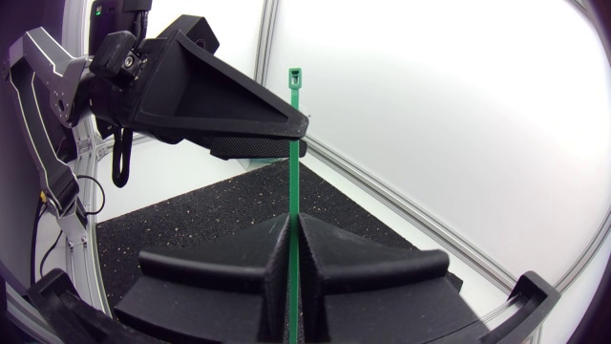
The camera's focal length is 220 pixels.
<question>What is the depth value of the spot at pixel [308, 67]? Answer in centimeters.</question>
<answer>Maybe 69.7 cm.</answer>
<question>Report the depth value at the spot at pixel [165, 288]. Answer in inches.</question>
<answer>1.3 in, roughly.</answer>
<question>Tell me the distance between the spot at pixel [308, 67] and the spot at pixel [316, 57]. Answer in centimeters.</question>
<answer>It's about 4.8 cm.</answer>
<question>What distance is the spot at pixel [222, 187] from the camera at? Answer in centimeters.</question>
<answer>Close to 50.6 cm.</answer>
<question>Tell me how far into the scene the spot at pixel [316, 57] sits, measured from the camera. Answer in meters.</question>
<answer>The camera is 0.661 m from the spot at pixel [316, 57].</answer>
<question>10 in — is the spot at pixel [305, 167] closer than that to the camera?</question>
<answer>no</answer>
